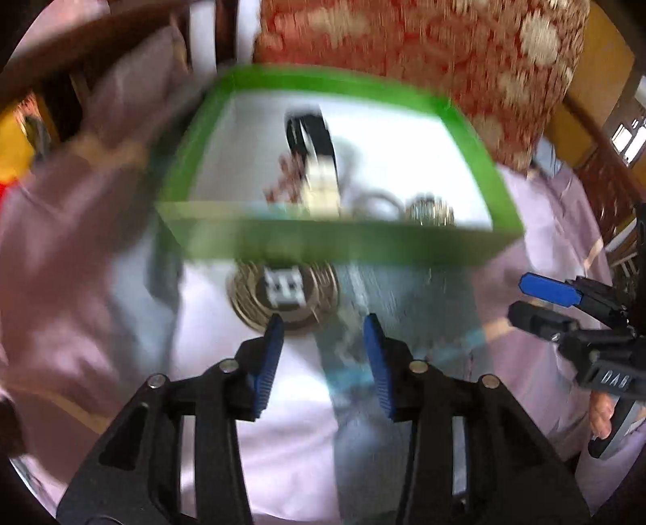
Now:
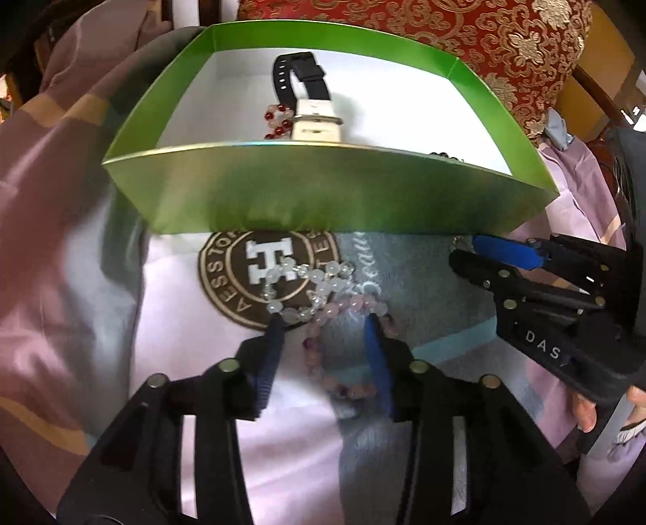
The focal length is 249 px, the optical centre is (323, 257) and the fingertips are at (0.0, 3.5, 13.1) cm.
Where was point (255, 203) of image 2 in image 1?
[271, 242]
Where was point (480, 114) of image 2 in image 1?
[466, 157]
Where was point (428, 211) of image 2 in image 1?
[410, 252]
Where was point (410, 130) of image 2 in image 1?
[403, 174]
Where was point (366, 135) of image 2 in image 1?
[365, 180]
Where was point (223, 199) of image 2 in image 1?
[247, 238]
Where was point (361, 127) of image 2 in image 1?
[361, 172]
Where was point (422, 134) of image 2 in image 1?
[413, 177]
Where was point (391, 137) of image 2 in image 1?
[386, 181]
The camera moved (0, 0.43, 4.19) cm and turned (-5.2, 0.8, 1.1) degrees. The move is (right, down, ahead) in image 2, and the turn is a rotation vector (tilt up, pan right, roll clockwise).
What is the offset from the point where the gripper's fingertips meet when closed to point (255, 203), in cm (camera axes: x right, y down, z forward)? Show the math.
Same point in image 1: (271, 242)
Lens distortion: too large to triangulate
Depth by eye ≈ 12.0 cm
Right of the camera ≈ -3.4 cm
Down from the camera ≈ -2.7 cm
Offset = (right, down, depth) − fingertips = (-3.4, -2.7, 12.0) − (0.0, 3.5, 13.1) = (-3.4, -6.2, -1.1) cm
Between the fingers? no
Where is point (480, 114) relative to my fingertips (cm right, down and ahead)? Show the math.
Same point in image 1: (466, 157)
Lens distortion: too large to triangulate
Depth by eye ≈ 18.7 cm
Right of the camera ≈ 16.2 cm
Down from the camera ≈ -14.7 cm
Offset = (right, down, depth) − fingertips = (16.2, -14.7, 18.7) − (0.0, 3.5, 13.1) = (16.2, -18.2, 5.6) cm
Between the fingers? no
